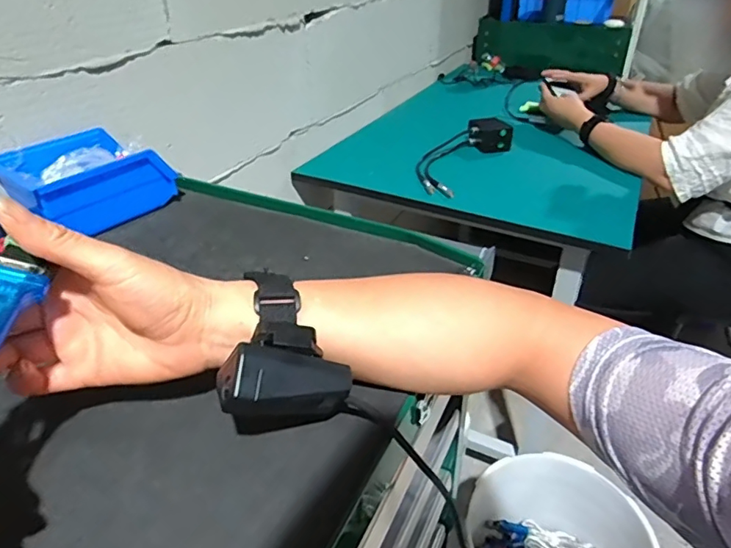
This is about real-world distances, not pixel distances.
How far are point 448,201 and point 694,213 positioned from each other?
60.7cm

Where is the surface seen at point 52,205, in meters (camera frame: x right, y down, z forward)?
(-0.290, -0.065, 0.492)

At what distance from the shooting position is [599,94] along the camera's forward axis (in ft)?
4.042

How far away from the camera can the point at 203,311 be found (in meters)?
0.303

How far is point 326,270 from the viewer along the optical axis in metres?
0.484

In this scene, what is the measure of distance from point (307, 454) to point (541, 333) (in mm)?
167

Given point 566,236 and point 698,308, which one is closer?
point 566,236

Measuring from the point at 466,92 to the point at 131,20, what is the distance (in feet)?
3.481

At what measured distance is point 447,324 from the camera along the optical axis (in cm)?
32.3

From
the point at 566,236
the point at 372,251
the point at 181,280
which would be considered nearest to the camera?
the point at 181,280

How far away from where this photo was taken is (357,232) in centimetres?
52.5

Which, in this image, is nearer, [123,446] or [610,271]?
[123,446]

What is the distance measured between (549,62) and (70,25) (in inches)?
63.10

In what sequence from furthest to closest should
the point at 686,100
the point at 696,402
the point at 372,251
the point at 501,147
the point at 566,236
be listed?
the point at 686,100, the point at 501,147, the point at 566,236, the point at 372,251, the point at 696,402

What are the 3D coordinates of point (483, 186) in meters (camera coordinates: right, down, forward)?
(0.214, -0.160, 0.908)

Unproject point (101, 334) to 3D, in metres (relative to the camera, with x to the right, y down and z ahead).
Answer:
(-0.155, 0.035, 0.315)

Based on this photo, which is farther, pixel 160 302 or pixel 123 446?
pixel 123 446

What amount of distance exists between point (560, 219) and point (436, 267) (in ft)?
1.388

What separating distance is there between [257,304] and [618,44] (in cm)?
163.0

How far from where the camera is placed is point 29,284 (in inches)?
10.79

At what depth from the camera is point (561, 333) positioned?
0.333m

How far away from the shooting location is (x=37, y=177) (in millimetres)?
522

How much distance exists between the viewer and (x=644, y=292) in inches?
44.88
